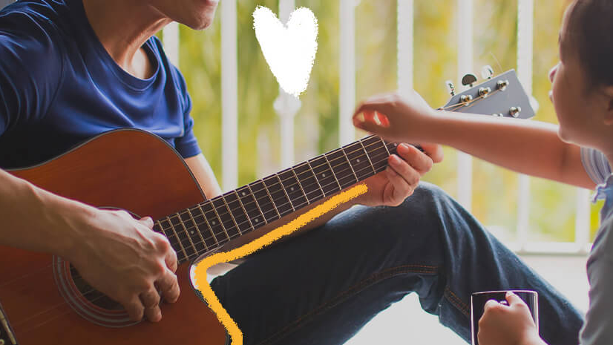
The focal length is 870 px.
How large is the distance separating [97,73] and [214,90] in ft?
4.92

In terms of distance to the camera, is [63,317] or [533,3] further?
[533,3]

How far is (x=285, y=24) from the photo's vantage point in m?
2.54

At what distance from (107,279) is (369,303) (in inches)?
16.4

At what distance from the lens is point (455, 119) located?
1.13 meters

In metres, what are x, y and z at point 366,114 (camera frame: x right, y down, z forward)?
(0.08, -0.08, 1.15)

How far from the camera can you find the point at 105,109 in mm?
1220

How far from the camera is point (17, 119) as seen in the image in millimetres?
1127

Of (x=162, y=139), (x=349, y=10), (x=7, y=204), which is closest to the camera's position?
(x=7, y=204)

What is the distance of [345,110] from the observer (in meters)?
2.72

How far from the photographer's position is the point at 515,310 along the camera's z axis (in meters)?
1.07

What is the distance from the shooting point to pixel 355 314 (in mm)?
1321

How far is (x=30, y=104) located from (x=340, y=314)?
0.53m

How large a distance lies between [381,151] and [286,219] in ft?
0.55

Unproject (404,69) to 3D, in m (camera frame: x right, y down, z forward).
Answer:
(0.30, -0.32, 2.68)

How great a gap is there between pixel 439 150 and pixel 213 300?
40cm

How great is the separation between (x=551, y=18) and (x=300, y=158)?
902 mm

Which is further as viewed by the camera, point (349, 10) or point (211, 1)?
point (349, 10)

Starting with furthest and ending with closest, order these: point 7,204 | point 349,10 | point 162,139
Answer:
point 349,10, point 162,139, point 7,204

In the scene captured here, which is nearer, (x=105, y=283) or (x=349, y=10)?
(x=105, y=283)

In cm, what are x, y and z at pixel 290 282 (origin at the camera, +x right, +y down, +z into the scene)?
(-2, 16, 128)

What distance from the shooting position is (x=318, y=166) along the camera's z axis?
4.02ft

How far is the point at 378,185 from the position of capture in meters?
1.30
